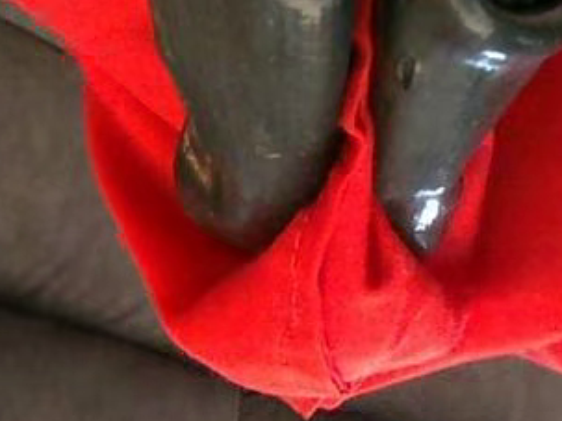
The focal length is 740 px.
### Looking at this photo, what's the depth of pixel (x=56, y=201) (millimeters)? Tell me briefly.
Somewhere near 596 mm.

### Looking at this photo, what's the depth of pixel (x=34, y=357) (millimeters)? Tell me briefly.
Somewhere near 567 mm.

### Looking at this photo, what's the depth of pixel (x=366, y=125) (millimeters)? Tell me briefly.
Somewhere near 65 mm.

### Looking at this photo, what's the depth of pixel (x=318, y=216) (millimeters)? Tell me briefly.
Somewhere near 70 mm.

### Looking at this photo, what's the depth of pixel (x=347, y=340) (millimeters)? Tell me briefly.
Somewhere near 79 mm.

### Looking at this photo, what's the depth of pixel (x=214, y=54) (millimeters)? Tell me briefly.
Somewhere near 59 mm.

